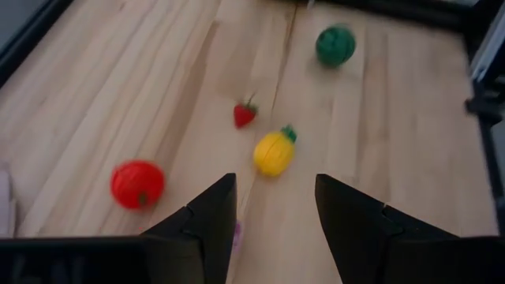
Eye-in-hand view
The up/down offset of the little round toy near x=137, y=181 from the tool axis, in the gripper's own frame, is 0.077 metres down.
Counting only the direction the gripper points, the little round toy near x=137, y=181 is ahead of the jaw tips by 0.151 metres.
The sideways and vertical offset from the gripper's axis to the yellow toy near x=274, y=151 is 0.013 metres right and 0.059 metres down.
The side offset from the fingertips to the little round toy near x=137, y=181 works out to 0.138 metres left.
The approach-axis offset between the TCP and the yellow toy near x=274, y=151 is 0.197 metres.
